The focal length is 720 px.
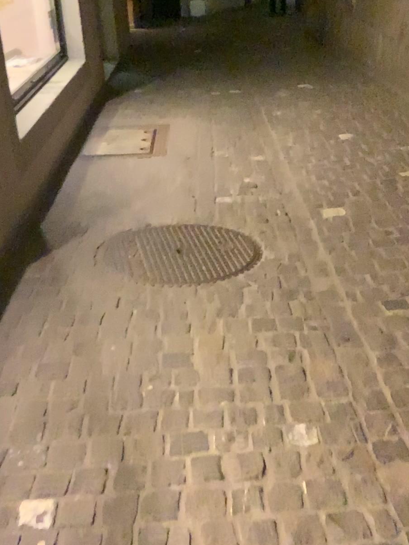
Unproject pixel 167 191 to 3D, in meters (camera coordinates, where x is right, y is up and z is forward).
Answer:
(-0.20, 0.45, 4.03)

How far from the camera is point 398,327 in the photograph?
8.34 ft

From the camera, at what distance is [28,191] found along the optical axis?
370cm

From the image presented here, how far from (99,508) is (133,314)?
998mm

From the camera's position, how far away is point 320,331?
2.57 meters

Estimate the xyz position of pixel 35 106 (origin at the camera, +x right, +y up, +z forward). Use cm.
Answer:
(-101, 99, 434)

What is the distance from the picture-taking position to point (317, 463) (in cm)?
194

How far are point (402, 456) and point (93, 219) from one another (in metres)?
2.20

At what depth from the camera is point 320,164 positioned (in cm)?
435

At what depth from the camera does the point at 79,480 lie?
6.38 ft

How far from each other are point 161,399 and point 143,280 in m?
0.83

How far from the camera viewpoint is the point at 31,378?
240cm

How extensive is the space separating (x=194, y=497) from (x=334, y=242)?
5.57 feet

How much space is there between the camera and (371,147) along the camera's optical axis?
4.57 m

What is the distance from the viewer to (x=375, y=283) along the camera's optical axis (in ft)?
9.38

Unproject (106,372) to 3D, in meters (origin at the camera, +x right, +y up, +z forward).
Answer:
(-0.33, -0.33, 2.41)
